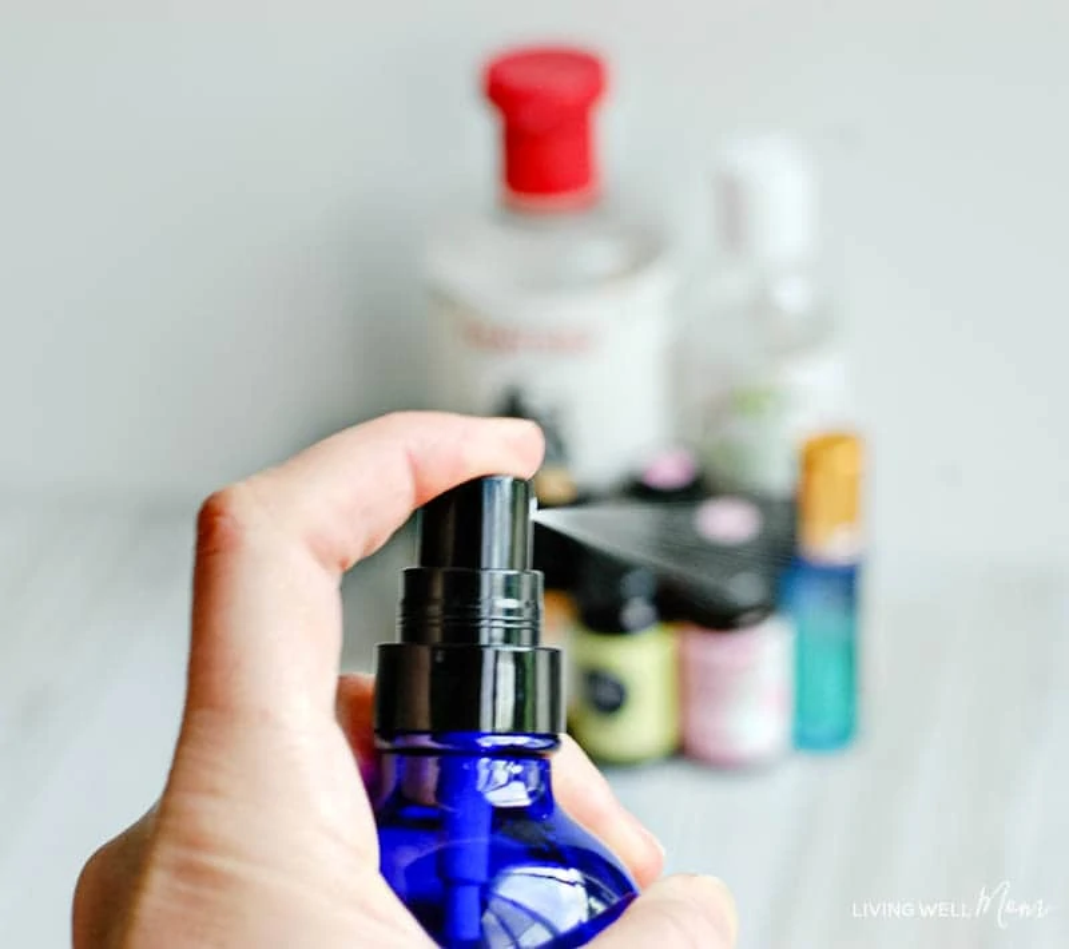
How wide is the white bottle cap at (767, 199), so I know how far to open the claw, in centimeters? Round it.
3 cm
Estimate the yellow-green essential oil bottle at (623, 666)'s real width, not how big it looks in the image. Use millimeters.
I'd say 27 mm.
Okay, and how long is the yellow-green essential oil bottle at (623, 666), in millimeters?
Estimated 53 mm.
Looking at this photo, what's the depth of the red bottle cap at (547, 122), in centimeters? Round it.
I'd estimate 79 cm.
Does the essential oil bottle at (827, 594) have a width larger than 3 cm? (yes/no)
no
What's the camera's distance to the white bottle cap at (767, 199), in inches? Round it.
Its depth is about 31 in.
